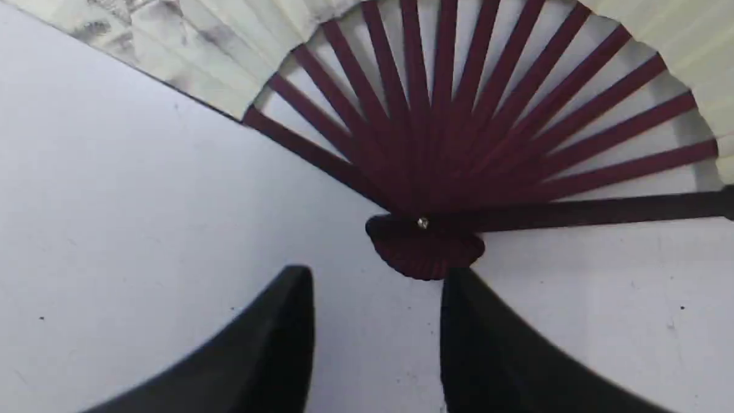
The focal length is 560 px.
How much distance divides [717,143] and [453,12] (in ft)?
0.393

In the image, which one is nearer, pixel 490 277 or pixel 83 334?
pixel 490 277

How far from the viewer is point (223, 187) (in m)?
0.284

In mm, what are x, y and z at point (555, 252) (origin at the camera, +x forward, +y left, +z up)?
(237, -80, -20)

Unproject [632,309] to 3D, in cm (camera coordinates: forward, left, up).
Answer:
(22.9, -10.8, -4.2)

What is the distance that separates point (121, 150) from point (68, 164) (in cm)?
3.4

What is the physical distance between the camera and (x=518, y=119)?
0.237 meters

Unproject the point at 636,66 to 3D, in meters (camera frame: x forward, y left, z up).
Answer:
(0.225, -0.110, 0.057)

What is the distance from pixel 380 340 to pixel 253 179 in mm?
100

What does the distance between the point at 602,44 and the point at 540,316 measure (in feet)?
0.384

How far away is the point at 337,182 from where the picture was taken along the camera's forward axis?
267 mm

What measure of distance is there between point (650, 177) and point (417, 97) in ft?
0.339

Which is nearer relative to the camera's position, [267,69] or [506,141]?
[506,141]

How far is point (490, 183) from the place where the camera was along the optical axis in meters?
0.235

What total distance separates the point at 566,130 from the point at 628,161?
0.027 meters

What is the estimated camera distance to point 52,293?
12.16 inches

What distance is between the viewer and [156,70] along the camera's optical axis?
296 millimetres

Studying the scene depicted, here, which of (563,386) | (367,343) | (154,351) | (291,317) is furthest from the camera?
(154,351)

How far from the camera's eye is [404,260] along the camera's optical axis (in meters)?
0.238

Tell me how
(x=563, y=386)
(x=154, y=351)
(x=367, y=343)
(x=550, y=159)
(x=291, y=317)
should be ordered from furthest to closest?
(x=154, y=351)
(x=367, y=343)
(x=550, y=159)
(x=291, y=317)
(x=563, y=386)

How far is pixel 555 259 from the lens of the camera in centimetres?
23.7

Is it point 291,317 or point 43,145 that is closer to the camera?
point 291,317

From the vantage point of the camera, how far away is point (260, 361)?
0.078 meters
